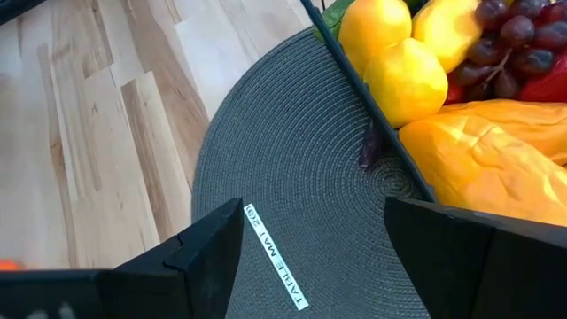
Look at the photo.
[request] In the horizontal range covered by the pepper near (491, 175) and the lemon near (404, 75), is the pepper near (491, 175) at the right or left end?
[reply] right
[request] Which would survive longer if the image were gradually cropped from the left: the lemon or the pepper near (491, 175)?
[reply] the pepper
